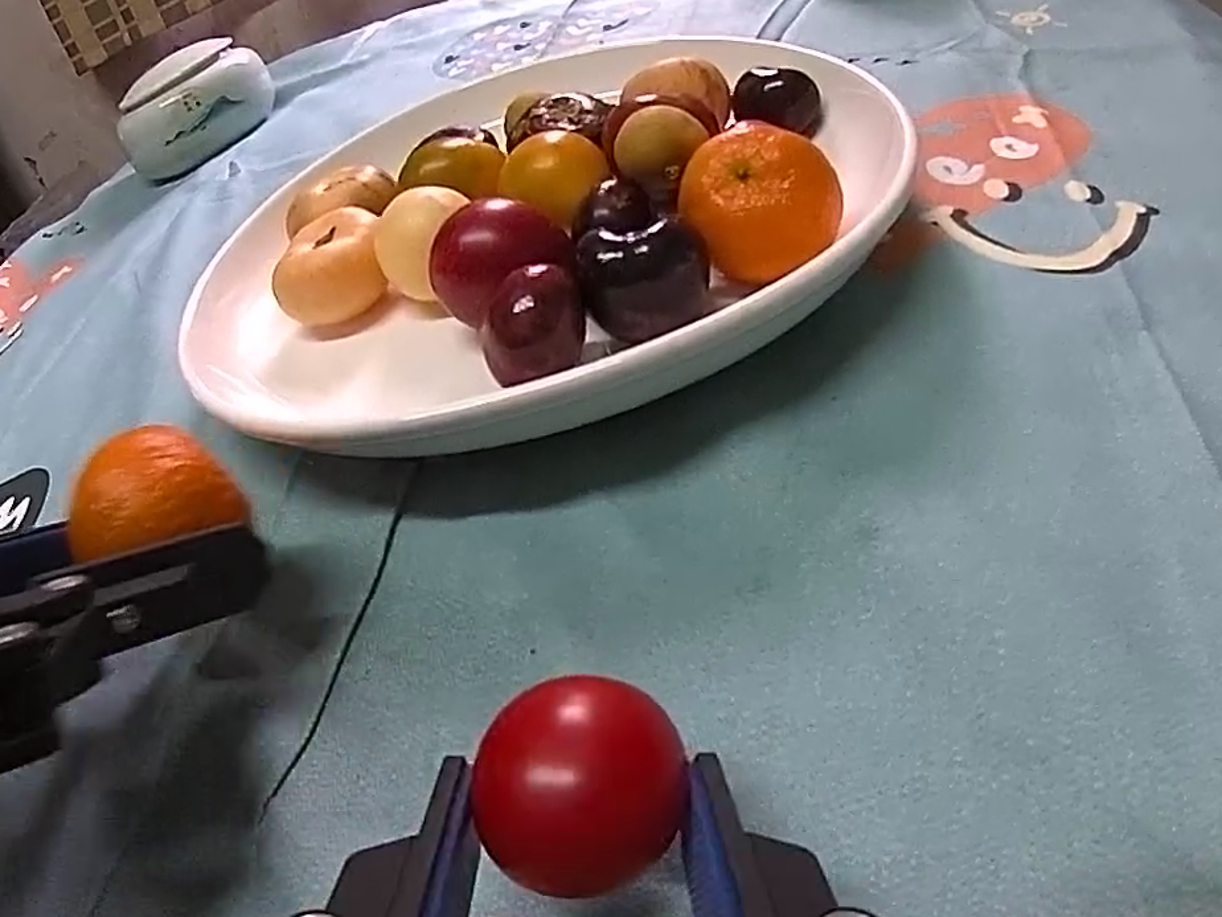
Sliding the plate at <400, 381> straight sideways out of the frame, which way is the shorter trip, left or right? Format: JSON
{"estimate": "left"}

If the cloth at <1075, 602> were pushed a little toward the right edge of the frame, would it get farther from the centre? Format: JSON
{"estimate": "yes"}

